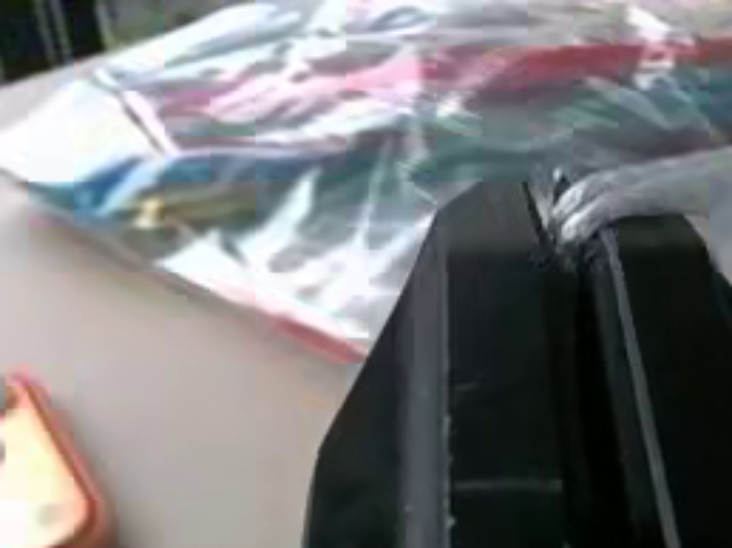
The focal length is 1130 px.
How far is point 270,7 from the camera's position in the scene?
407 mm

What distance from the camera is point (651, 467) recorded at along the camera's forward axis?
6.3cm

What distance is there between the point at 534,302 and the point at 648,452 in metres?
0.014

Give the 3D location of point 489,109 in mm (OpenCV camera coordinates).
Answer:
(38, -50, 332)

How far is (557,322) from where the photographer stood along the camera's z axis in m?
0.075

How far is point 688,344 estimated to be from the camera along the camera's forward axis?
0.070m

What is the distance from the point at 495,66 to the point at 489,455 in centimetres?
28.9

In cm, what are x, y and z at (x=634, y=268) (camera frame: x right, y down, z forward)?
(1.9, 0.0, 7.6)

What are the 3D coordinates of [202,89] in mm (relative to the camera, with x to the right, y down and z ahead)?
(-54, -62, 372)

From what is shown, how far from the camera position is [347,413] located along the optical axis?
2.85 inches

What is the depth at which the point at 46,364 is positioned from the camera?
0.343 metres

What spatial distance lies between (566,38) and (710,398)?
297 mm

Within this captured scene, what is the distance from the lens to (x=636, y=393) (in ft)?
0.220

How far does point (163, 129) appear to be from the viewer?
365 mm

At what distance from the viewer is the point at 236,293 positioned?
0.339 meters
